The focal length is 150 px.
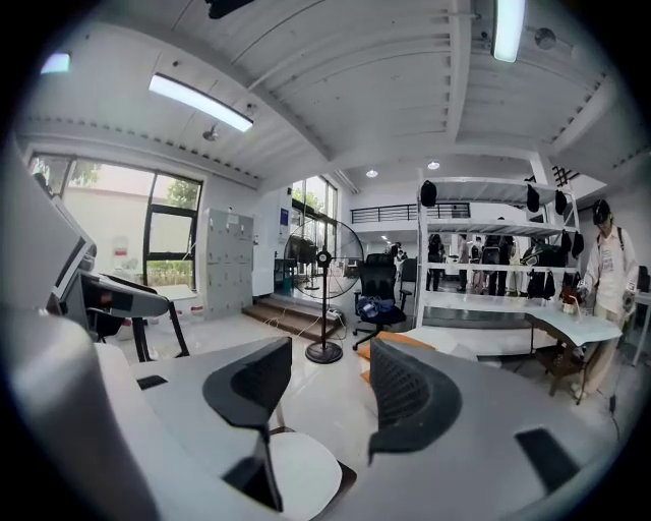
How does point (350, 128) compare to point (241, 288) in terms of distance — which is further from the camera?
point (241, 288)

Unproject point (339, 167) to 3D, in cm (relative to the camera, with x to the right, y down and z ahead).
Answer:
(18.2, -164.9, 252.3)

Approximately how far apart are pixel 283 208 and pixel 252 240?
1.714 metres

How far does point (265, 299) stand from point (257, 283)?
39.7cm

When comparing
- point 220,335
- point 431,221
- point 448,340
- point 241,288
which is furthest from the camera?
point 241,288

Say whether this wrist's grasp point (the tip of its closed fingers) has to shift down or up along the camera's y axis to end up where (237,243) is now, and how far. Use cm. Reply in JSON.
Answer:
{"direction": "up", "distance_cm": 35.4}

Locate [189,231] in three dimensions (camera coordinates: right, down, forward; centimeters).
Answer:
(-290.2, -57.6, 253.1)

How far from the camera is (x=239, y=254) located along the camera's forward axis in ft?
9.144

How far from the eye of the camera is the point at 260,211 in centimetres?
364.3

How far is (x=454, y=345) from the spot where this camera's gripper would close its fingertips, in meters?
1.602

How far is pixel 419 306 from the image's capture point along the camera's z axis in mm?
1404

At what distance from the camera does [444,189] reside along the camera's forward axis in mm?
1462

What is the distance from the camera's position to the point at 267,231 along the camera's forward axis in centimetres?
385.3

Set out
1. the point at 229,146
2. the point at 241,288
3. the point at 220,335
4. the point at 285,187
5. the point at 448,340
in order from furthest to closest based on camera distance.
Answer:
the point at 285,187 > the point at 241,288 > the point at 229,146 > the point at 220,335 > the point at 448,340

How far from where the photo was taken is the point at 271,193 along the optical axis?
387.2 centimetres

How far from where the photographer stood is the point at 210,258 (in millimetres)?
2277

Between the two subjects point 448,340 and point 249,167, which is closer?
point 448,340

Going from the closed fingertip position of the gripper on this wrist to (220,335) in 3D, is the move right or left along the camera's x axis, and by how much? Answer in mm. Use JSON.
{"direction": "left", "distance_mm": 1573}

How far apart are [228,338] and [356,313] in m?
1.814

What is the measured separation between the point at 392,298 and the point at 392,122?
253.8 cm

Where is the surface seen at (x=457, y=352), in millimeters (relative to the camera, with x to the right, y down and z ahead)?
(1063, 776, 935)

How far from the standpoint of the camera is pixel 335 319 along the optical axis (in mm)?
2253

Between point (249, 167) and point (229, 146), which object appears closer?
point (229, 146)

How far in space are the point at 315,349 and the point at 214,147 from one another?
3.644 metres

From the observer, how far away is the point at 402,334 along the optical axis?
1.345 m

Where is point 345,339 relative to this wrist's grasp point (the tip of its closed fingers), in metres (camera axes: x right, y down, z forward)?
(0.234, 1.067, 1.891)

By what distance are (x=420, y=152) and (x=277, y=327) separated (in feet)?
11.602
